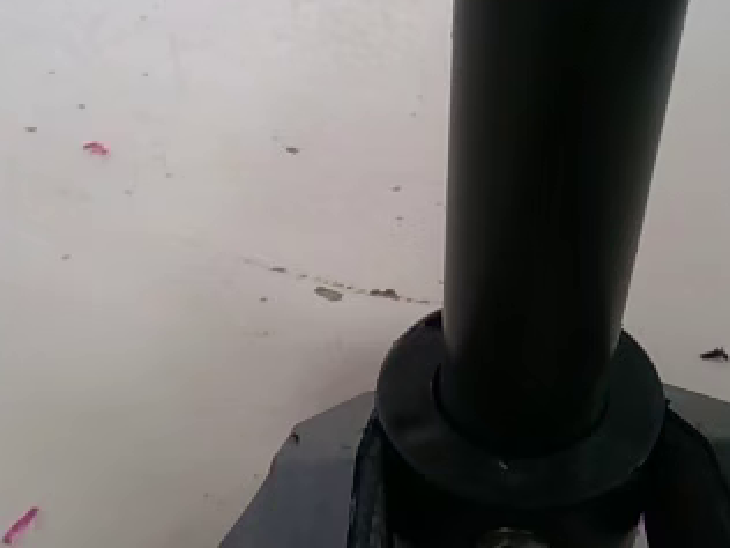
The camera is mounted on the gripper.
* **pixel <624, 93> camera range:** 6.2 cm
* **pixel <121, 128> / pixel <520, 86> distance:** 12.6 cm
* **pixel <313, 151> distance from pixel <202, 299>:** 4.2 cm
